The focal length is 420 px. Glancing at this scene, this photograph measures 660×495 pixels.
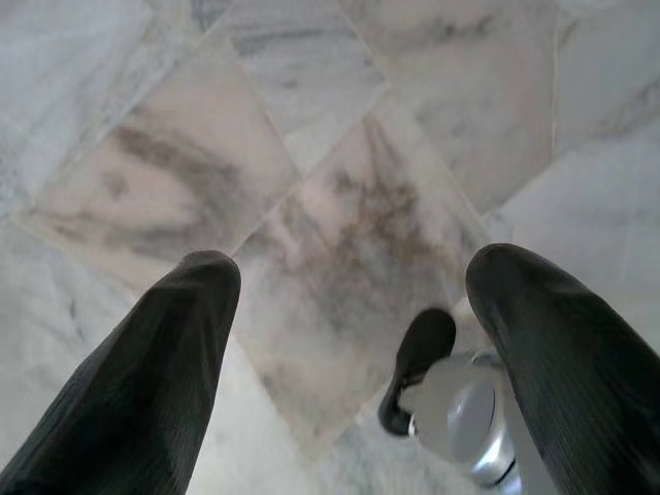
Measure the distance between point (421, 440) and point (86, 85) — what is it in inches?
30.22

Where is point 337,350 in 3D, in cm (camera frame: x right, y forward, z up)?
(0.5, 64.2, -15.2)

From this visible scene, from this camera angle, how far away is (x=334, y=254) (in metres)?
0.660

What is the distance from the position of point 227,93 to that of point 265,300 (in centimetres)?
35.4

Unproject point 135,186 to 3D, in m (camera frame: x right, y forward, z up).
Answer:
(-0.329, 0.692, 0.106)

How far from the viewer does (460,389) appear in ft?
1.081

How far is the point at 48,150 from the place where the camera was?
27.96 inches

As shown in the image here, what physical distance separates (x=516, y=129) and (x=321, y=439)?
57.2 cm

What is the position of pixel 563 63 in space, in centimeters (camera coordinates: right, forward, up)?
(37.7, 68.4, 30.8)

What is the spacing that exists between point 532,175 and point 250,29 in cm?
53.1

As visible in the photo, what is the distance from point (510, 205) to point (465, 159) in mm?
102

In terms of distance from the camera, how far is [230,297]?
0.309 ft

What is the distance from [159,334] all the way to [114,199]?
71.8 cm

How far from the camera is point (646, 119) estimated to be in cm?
66.7

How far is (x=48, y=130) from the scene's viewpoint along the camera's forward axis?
2.347ft

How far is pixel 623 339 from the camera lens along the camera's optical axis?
0.062 meters

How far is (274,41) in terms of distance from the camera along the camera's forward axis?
711mm

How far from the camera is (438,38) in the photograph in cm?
69.6
